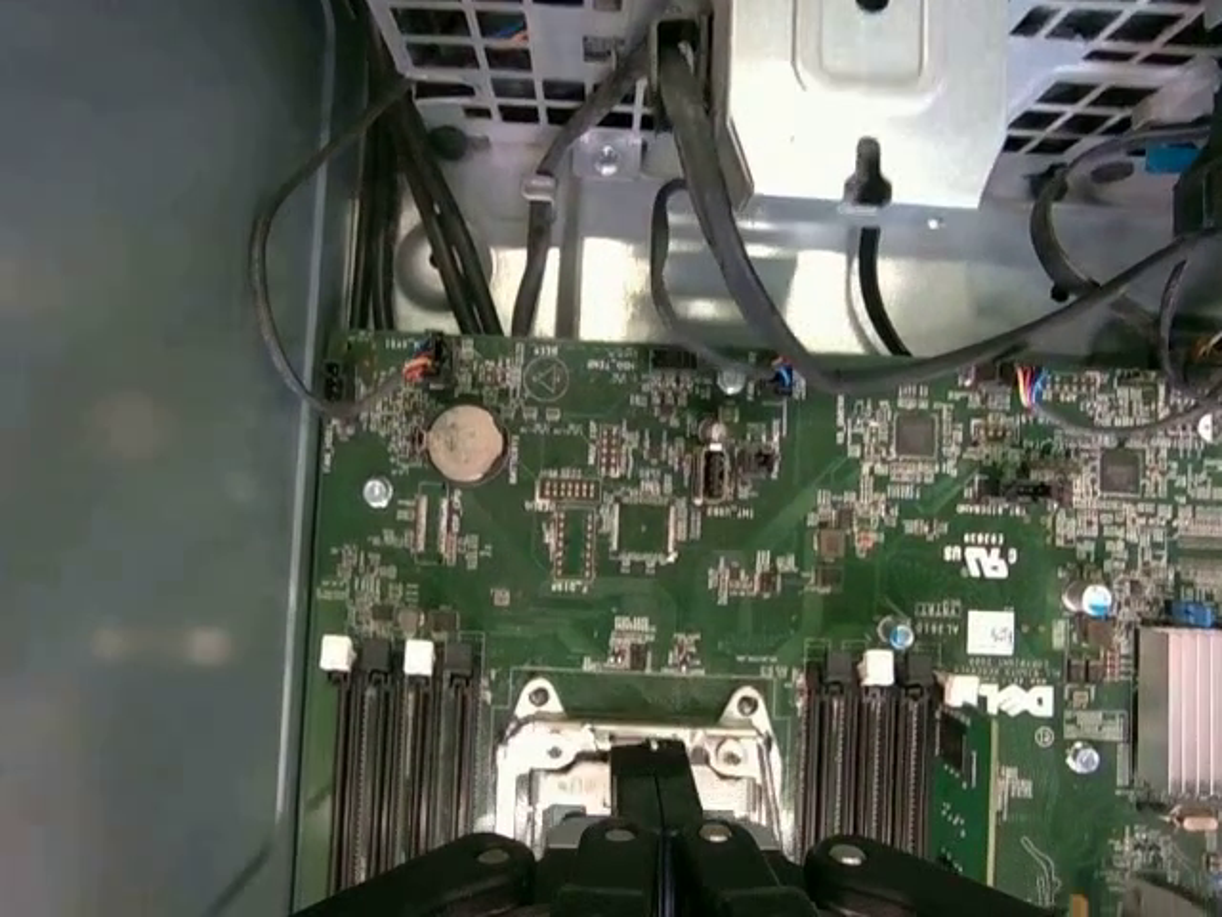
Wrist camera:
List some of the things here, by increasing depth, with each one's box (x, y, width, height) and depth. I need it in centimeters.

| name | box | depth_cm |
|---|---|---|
| silver heat sink | [714, 0, 296, 208] | 12.8 |
| black cable | [659, 48, 540, 347] | 14.0 |
| black cable | [510, 42, 141, 294] | 17.7 |
| perforated metal drive cage | [370, 0, 852, 157] | 17.7 |
| silver heat sink | [1136, 629, 86, 170] | 19.5 |
| black memory slot | [426, 642, 51, 206] | 19.7 |
| black memory slot | [328, 676, 31, 218] | 19.7 |
| black cable | [1029, 124, 180, 170] | 19.8 |
| black memory slot | [348, 678, 36, 207] | 19.9 |
| black memory slot | [405, 682, 32, 176] | 19.9 |
| black memory slot | [888, 657, 48, 201] | 19.9 |
| black memory slot | [853, 688, 44, 154] | 20.0 |
| green motherboard | [296, 334, 926, 583] | 20.6 |
| black cable | [857, 227, 56, 130] | 21.6 |

